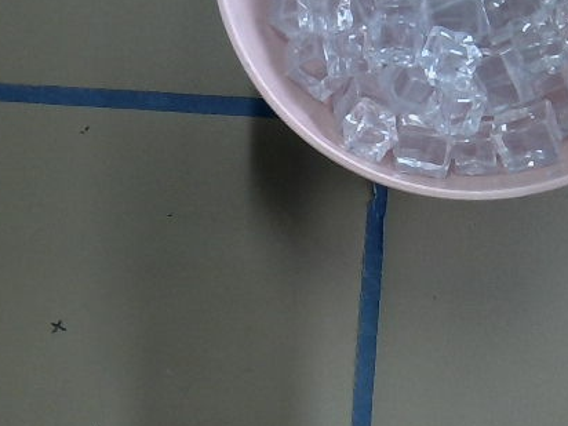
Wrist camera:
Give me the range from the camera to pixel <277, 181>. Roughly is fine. 34 centimeters.
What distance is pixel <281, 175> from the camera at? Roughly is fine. 34 centimeters.
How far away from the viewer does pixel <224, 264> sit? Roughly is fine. 35 centimeters.
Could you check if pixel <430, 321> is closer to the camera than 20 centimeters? No.
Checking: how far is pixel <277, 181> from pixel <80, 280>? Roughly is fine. 12 centimeters.
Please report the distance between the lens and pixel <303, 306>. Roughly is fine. 34 centimeters.
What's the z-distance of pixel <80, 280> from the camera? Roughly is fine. 36 centimeters.
